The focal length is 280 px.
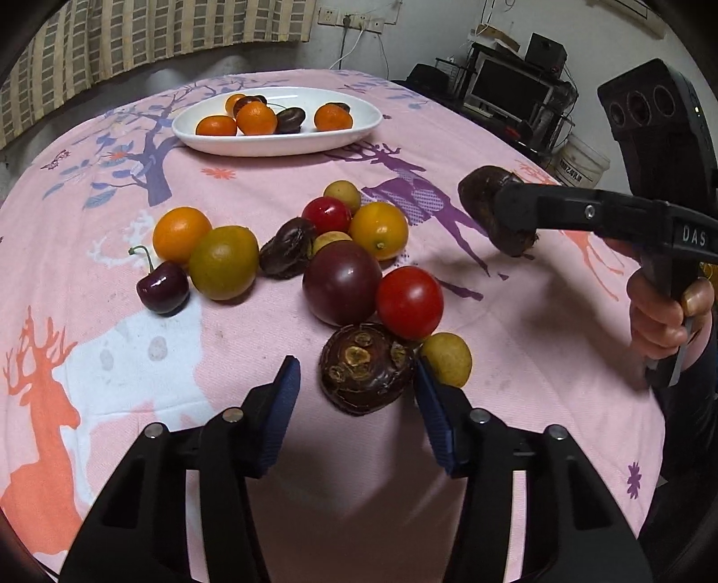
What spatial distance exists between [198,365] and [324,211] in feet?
0.368

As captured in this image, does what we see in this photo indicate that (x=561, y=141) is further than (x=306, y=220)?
Yes

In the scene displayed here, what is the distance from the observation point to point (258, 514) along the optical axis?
0.263 ft

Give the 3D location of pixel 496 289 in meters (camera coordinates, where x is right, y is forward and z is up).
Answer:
(0.100, 0.179, 0.004)

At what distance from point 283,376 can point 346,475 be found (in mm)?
51

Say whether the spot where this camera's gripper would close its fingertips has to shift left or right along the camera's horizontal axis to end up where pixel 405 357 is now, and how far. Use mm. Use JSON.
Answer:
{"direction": "right", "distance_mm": 21}

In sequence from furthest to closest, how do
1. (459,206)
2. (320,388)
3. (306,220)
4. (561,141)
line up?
(561,141) > (459,206) > (306,220) > (320,388)

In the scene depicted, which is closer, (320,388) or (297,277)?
(320,388)

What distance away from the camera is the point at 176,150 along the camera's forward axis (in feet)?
0.708

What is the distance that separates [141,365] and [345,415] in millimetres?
107

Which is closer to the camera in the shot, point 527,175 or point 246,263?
point 246,263

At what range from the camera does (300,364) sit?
0.127 meters

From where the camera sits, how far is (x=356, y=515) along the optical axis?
0.087m

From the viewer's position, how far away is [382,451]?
4.21 inches

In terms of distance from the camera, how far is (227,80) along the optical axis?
41.0 centimetres

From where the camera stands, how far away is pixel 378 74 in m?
1.033

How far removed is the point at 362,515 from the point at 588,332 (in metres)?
0.219

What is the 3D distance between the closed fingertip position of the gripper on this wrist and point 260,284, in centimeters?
7.0

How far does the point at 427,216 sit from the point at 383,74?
4.338 feet

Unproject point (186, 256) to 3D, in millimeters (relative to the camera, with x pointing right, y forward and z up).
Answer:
(-92, 129, 21)

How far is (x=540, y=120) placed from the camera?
0.851 m

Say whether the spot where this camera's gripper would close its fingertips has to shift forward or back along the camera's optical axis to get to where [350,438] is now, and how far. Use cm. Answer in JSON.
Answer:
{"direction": "back", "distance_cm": 2.2}

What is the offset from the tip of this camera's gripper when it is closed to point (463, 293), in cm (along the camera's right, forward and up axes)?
(7.2, 4.2, 3.6)

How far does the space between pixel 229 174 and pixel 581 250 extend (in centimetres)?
38.7

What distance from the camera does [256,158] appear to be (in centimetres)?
22.9

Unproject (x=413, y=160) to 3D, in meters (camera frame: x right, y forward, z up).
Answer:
(0.065, 0.280, 0.151)

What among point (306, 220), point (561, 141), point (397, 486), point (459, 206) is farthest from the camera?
point (561, 141)
